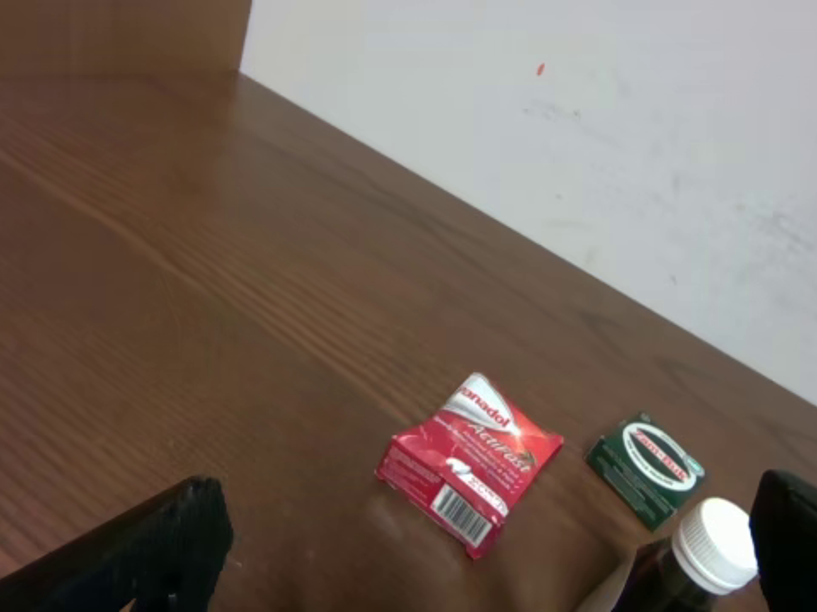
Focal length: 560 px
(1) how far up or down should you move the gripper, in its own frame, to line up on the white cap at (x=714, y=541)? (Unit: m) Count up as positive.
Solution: -0.094
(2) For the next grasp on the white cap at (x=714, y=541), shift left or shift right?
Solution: right
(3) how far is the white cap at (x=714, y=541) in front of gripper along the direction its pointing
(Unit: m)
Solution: 0.073
